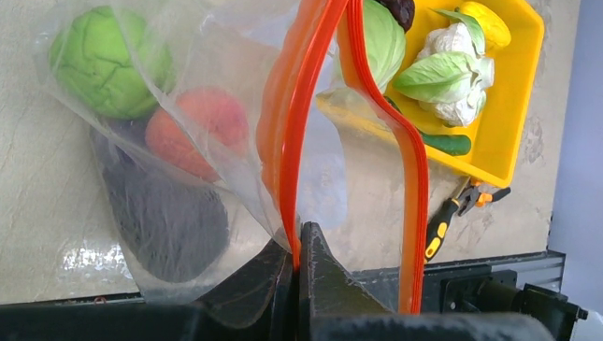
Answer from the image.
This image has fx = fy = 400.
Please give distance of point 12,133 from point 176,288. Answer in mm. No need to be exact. 166mm
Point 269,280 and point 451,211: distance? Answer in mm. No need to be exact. 502mm
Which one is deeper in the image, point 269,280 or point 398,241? point 398,241
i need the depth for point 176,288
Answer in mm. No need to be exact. 342mm
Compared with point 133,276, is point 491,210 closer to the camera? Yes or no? no
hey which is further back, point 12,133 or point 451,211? point 451,211
